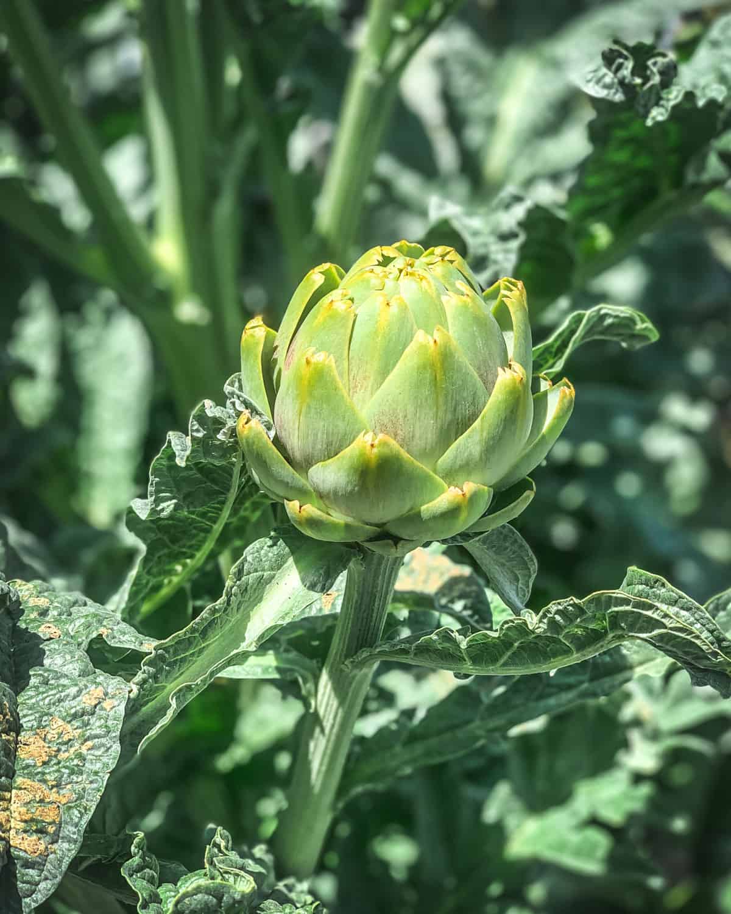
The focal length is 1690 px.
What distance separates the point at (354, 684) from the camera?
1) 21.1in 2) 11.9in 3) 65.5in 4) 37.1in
1
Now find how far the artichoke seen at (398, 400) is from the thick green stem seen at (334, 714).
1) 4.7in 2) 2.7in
1
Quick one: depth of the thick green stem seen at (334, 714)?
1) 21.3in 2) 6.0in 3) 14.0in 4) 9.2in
1
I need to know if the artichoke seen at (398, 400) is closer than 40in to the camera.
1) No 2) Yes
2
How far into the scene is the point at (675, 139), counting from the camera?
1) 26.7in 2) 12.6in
1
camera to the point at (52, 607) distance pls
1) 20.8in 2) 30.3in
1
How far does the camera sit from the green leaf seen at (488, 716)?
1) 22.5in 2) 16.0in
1
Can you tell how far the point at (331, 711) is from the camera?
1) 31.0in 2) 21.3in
2
